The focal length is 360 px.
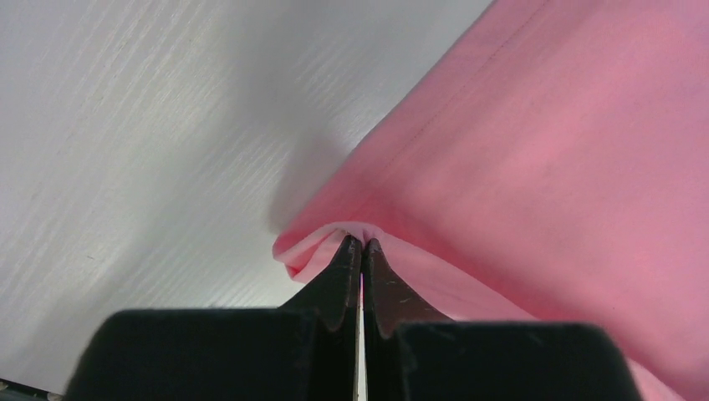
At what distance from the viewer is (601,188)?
0.22 metres

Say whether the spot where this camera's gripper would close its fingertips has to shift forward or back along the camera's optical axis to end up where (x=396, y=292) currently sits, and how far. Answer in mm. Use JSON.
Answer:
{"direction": "back", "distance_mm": 61}

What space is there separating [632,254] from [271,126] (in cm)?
26.2

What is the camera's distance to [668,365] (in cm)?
34.8

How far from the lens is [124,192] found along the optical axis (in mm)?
171

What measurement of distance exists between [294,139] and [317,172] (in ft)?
0.07

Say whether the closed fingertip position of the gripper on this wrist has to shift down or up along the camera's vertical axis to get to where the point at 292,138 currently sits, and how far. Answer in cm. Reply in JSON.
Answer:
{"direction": "up", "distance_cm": 4.9}

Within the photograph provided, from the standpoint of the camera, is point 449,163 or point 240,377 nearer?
point 240,377

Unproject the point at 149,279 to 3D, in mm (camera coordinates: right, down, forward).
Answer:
(-116, 43, 197)

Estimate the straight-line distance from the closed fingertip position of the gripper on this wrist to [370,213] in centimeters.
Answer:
5.3

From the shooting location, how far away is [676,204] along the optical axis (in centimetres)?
23.9

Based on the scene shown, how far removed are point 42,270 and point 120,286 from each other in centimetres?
3.6

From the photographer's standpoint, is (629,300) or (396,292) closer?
(396,292)

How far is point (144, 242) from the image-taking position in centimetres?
18.6

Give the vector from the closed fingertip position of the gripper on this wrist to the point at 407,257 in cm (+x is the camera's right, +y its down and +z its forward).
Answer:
(2.9, 1.6, 7.3)

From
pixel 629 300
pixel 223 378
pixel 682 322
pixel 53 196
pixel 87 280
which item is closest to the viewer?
pixel 223 378

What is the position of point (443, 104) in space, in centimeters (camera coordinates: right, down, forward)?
(4.1, -4.7, 17.7)

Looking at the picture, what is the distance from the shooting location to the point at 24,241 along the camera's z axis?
175mm

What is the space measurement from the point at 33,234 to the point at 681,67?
341 millimetres

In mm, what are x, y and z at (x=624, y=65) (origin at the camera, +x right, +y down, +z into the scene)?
(136, -69, 184)

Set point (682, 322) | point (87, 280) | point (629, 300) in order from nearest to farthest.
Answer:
point (87, 280)
point (629, 300)
point (682, 322)

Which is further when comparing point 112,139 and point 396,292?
point 112,139

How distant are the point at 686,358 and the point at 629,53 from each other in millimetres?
329

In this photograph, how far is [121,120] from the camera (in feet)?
0.51

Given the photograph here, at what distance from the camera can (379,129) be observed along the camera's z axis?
0.18 metres

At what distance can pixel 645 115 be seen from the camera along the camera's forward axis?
7.89 inches

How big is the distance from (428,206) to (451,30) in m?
0.09
